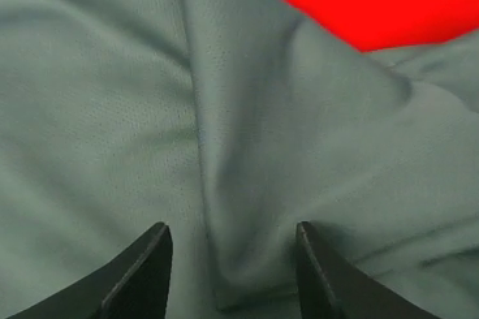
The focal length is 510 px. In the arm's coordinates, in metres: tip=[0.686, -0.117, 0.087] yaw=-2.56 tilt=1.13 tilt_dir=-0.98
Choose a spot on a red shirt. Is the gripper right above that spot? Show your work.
Red shirt: at (443, 7)
Going straight down, the gripper lands at: (230, 234)
Offset right in the picture ~ 0.080 m
Offset up in the picture ~ 0.089 m
Picture right, in the arm's axes = (cos(yaw), sin(yaw)) = (cos(-2.56), sin(-2.56)) = (-0.836, -0.549)
Picture up, in the arm's axes = (-sin(yaw), cos(yaw)) = (0.549, -0.836)
Move = offset right * picture right + offset up * picture up = 0.080 * (-0.836, -0.549) + 0.089 * (0.549, -0.836) = (-0.018, -0.118) m
Goal = tip + move = (0.686, -0.117) + (-0.018, -0.118) = (0.668, -0.235) m
Distance to move = sqrt((-0.018)**2 + (-0.118)**2) = 0.119 m
Lined up (within 0.02 m)? 0.119 >= 0.02, so no
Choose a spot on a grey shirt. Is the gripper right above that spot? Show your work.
Grey shirt: at (67, 112)
Going straight down, the gripper lands at: (230, 234)
Offset right in the picture ~ -0.055 m
Offset up in the picture ~ 0.042 m
Picture right, in the arm's axes = (cos(yaw), sin(yaw)) = (cos(-2.56), sin(-2.56)) = (-0.836, -0.549)
Picture up, in the arm's axes = (-sin(yaw), cos(yaw)) = (0.549, -0.836)
Move = offset right * picture right + offset up * picture up = -0.055 * (-0.836, -0.549) + 0.042 * (0.549, -0.836) = (0.069, -0.005) m
Goal = tip + move = (0.686, -0.117) + (0.069, -0.005) = (0.755, -0.122) m
Distance to move = sqrt(0.069**2 + (-0.005)**2) = 0.069 m
Lined up (within 0.02 m)? 0.069 >= 0.02, so no
